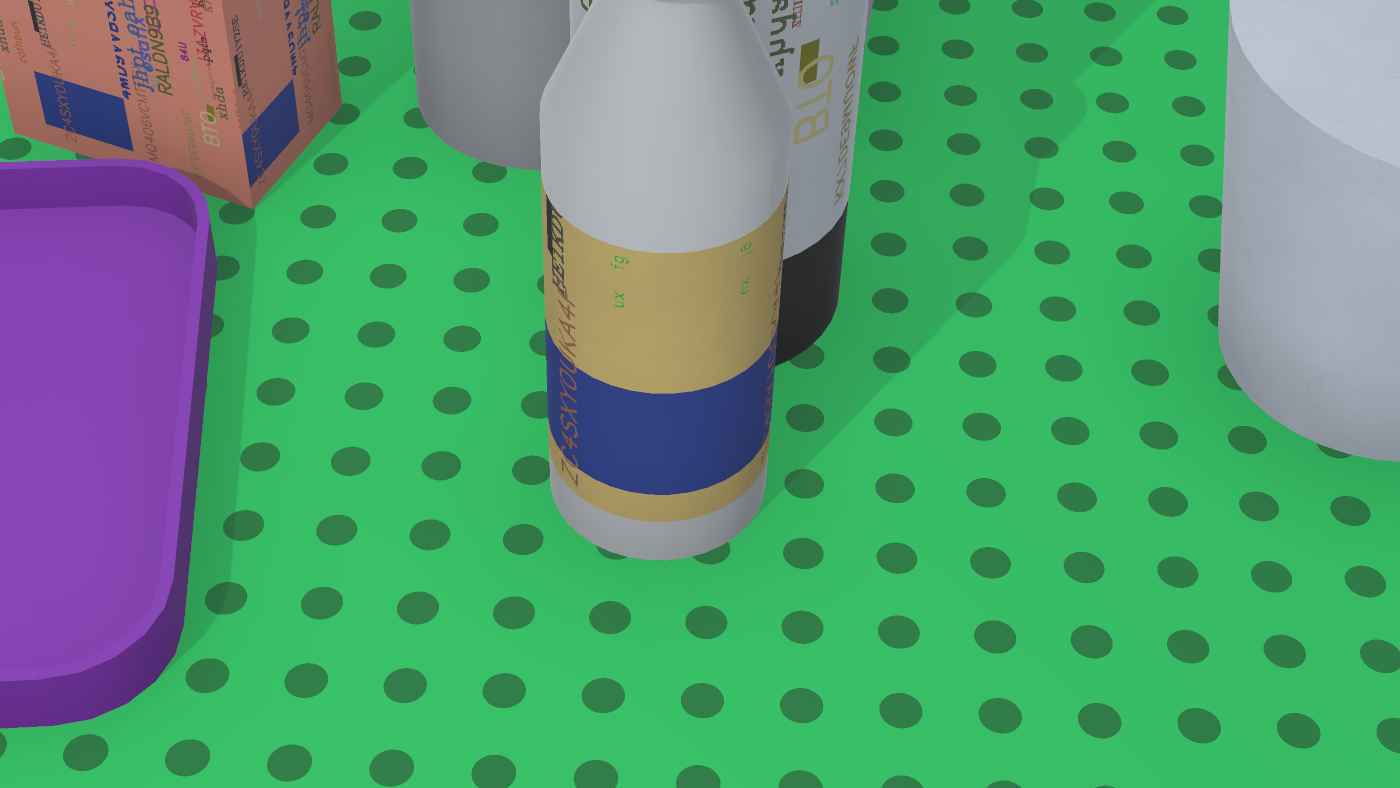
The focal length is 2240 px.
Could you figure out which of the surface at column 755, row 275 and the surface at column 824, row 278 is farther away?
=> The surface at column 824, row 278.
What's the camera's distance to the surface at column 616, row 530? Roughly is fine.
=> 57 cm.
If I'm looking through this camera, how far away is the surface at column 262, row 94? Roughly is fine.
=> 64 cm.
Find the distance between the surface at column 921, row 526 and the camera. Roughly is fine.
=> 58 cm.
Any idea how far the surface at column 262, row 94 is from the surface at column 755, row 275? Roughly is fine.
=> 20 cm.
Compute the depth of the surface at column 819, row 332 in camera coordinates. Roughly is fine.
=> 63 cm.
